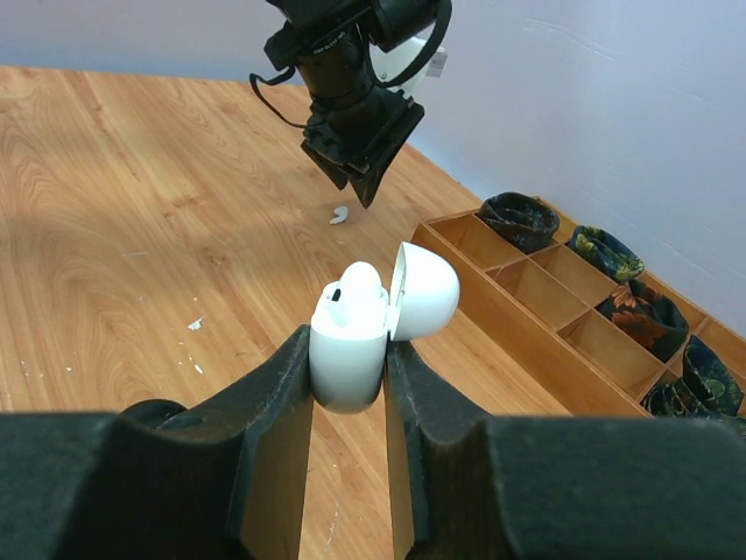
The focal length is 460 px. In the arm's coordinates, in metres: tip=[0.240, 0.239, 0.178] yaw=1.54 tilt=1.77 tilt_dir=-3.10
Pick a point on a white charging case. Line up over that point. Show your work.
White charging case: at (353, 327)
Spot straight below the gripper: (349, 336)
Error right in the image ≈ -0.005 m
Error up in the image ≈ -0.021 m
Image right, in the arm's axes = (cos(yaw), sin(yaw)) = (cos(1.54), sin(1.54)) = (0.031, 1.000)
Image up, in the arm's axes = (-sin(yaw), cos(yaw)) = (-1.000, 0.031)
Move = error right × image right + error up × image up = -0.005 × (0.031, 1.000) + (-0.021) × (-1.000, 0.031) = (0.021, -0.006) m
Target = tip + move = (0.240, 0.239) + (0.021, -0.006) = (0.261, 0.233) m
Length of the move = √(0.021² + (-0.006)²) = 0.022 m
Already lined up (within 0.02 m)? 0.022 ≥ 0.02, so no
